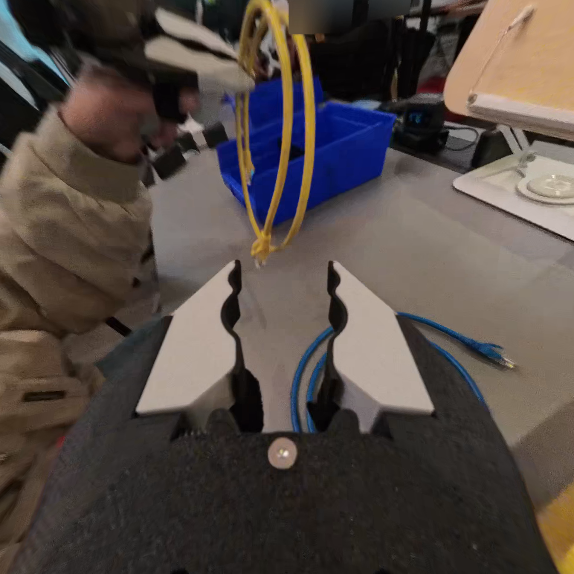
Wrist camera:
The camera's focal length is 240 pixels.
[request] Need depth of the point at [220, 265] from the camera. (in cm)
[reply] 41.0 centimeters.
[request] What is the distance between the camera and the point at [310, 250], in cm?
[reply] 39.1 centimeters.
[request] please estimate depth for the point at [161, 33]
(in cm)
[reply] 21.1 centimeters.
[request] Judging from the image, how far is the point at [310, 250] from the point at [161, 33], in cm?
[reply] 28.4 centimeters.
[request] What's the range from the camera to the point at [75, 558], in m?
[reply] 0.038 meters.
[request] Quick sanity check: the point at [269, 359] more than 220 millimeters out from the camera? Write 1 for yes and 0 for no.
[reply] 1
